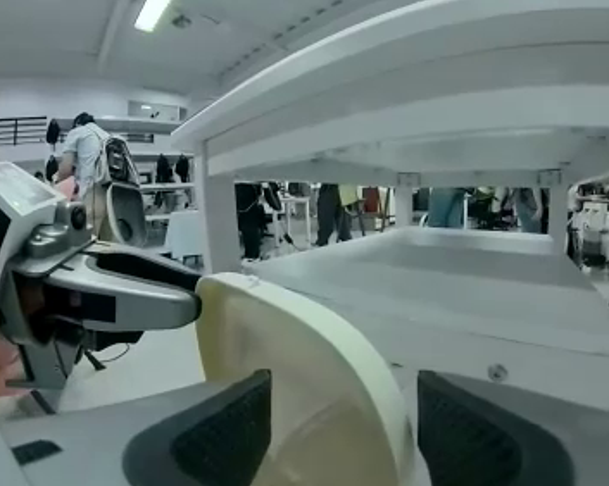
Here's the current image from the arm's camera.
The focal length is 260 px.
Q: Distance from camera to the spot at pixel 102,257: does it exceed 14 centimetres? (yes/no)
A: yes
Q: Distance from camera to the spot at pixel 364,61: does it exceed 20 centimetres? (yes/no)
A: no
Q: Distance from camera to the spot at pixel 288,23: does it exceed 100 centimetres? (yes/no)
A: yes
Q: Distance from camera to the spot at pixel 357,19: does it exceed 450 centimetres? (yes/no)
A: no
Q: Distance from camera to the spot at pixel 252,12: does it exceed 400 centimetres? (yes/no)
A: no
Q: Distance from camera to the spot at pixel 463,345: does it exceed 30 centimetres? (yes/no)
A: no
